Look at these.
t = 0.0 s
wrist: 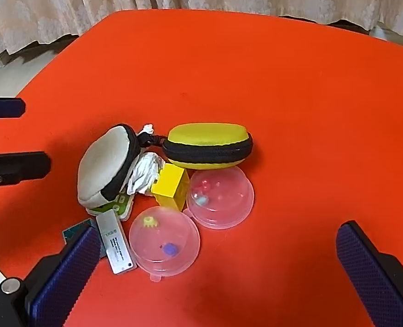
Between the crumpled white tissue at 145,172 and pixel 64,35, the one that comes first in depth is the crumpled white tissue at 145,172.
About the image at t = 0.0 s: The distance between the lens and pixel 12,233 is 0.259 meters.
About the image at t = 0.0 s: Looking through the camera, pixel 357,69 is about 0.337 meters away.
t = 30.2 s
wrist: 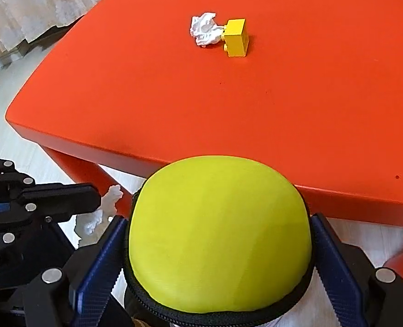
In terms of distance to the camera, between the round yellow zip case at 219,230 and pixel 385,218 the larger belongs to pixel 385,218.
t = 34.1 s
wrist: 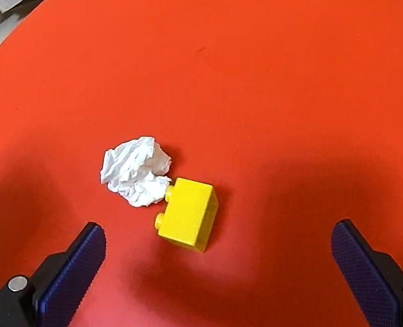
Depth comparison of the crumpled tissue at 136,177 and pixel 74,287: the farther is the crumpled tissue at 136,177.
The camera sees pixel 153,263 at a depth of 0.157 meters.
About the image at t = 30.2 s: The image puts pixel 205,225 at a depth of 0.100 meters.
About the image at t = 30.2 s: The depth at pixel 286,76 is 0.263 meters.
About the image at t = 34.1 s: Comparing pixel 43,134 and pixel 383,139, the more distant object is pixel 43,134.
